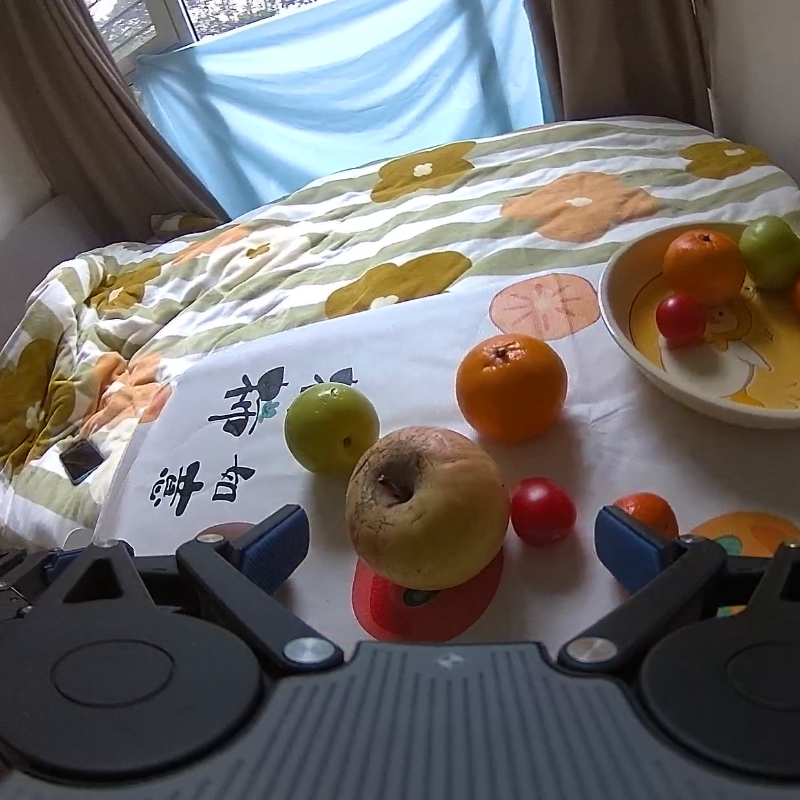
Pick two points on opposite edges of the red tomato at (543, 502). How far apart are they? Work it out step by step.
Real span ~ 3.2 cm
Edges: (543, 477), (543, 545)
Span in pixels = 545 - 477 = 68 px
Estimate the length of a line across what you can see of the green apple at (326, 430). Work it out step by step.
Real span ~ 5.3 cm
Edges: (301, 464), (358, 390)
Span in pixels = sqrt((358 - 301)**2 + (464 - 390)**2) = 93 px
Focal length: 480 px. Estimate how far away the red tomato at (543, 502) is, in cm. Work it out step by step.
Depth = focal length * real span / span in pixels = 480 * 3.2 / 68 = 22.6 cm
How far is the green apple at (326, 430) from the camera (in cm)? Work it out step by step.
Depth = focal length * real span / span in pixels = 480 * 5.3 / 93 = 27.4 cm
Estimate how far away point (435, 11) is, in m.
1.139
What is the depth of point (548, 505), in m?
0.211
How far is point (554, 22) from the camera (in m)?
1.041
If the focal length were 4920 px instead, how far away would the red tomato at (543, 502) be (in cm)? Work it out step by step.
Depth = focal length * real span / span in pixels = 4920 * 3.2 / 68 = 231.5 cm
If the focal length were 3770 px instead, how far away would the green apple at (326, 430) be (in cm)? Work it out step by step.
Depth = focal length * real span / span in pixels = 3770 * 5.3 / 93 = 214.8 cm
